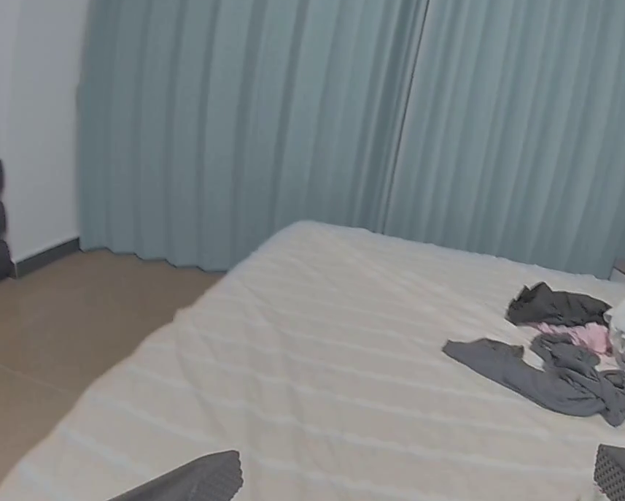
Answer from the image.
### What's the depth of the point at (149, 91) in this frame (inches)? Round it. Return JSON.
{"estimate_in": 70}

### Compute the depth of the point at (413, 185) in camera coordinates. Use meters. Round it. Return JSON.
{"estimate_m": 1.66}

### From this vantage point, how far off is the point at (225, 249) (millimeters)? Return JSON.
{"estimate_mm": 1945}

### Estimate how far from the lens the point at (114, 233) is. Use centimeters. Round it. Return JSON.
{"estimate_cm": 204}

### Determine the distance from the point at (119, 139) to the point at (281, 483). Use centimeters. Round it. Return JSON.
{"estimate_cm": 195}

